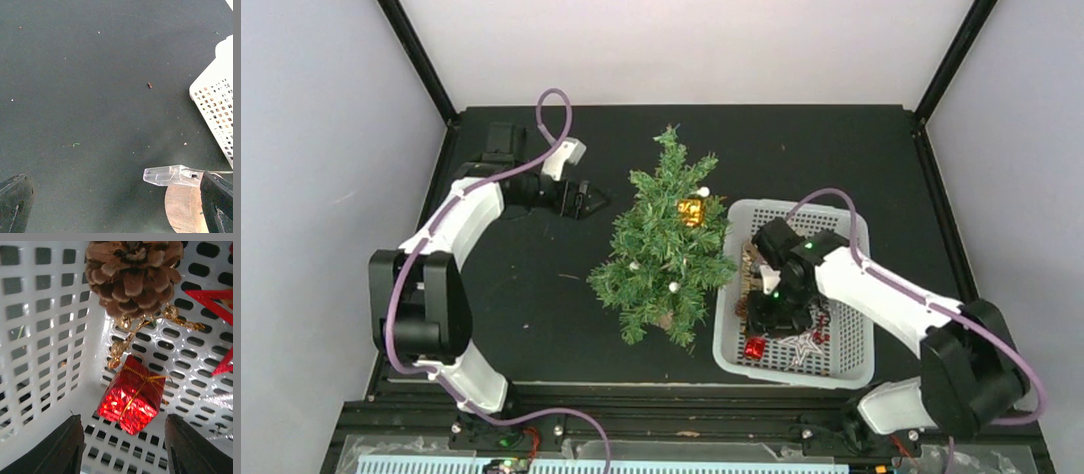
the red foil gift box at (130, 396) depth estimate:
4.3 inches
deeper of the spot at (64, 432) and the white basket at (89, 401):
the white basket at (89, 401)
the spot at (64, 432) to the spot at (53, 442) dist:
0.3 inches
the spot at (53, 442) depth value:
2.5 inches
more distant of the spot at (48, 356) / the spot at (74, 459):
the spot at (48, 356)
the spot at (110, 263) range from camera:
2.9 inches
